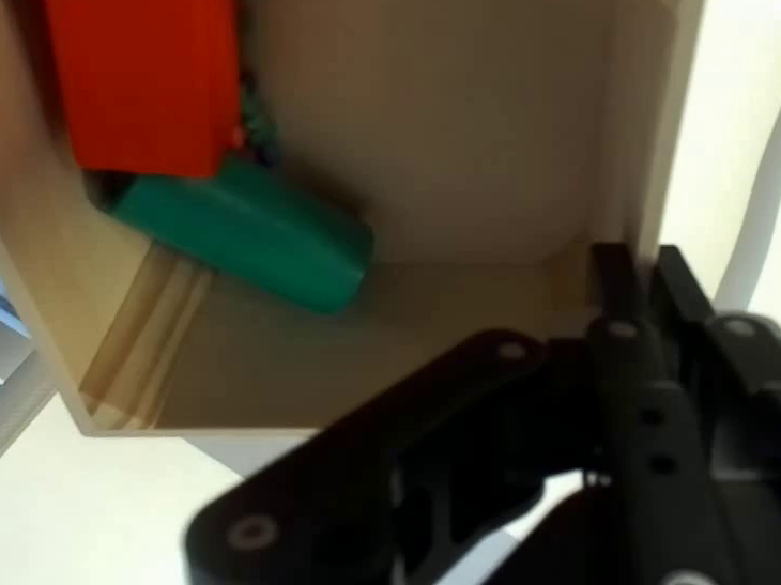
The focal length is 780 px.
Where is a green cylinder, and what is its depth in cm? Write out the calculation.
Location: (238, 219)
Opposite edges: (219, 269), (263, 168)
Apparent size = sqrt((263 - 219)**2 + (269 - 168)**2) = 110 px
Real size ~ 3.0 cm
Depth = focal length * real size / apparent size = 780 * 3.0 / 110 = 21.3 cm
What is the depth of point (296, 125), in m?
0.216
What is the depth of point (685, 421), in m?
0.096
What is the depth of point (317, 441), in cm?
9.8
